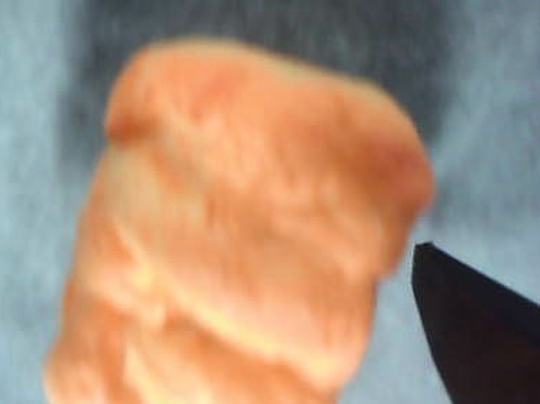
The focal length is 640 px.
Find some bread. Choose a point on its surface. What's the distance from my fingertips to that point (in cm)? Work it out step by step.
Where the fingertips would meet: pixel (189, 266), depth: about 12.3 cm
Bread: pixel (263, 182), depth: about 10.2 cm
Ahead = object depth - fingertip depth = 10.2 - 12.3 = -2.1 cm
Right of the fingertips: about 1.2 cm
Down from the fingertips: about -1.9 cm
Straight-line distance = sqrt(ahead^2 + right^2 + down^2) = sqrt((-2.1)^2 + 1.2^2 + (-1.9)^2) = 3.1 cm
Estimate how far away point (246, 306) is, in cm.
10.3
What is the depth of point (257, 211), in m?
0.103
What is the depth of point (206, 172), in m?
0.104
